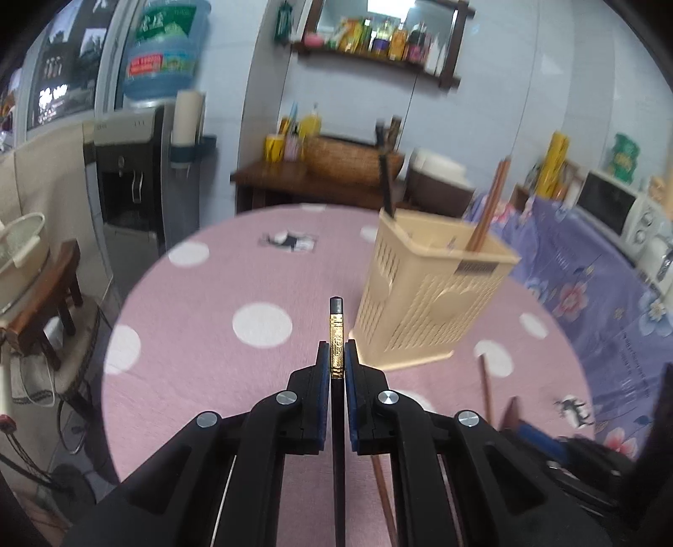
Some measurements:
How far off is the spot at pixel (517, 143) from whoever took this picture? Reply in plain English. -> Looks like 96.4 centimetres.
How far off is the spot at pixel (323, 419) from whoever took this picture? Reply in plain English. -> Looks like 7.5 centimetres.
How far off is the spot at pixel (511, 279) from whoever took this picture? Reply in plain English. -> Looks like 54.0 centimetres.
